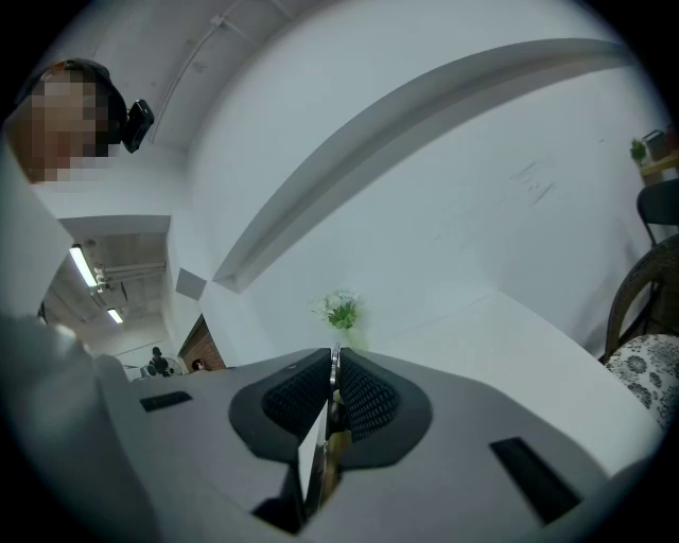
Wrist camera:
- closer one? pixel x=475, y=279 / pixel x=296, y=350
- pixel x=475, y=279
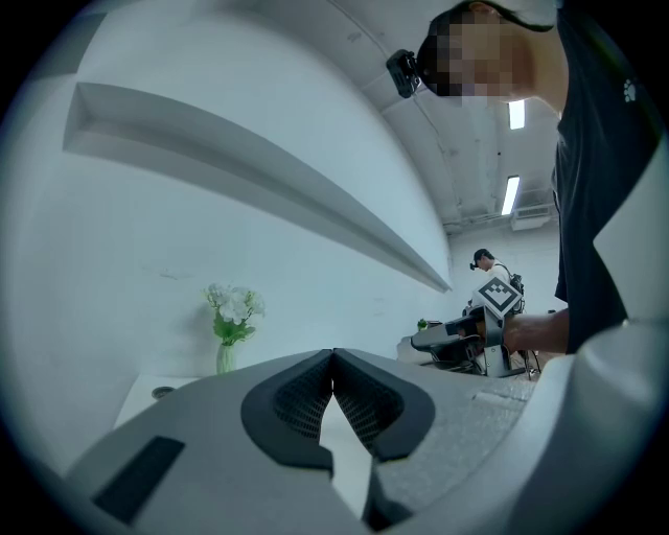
- closer one? pixel x=448, y=198 / pixel x=467, y=260
- pixel x=448, y=198
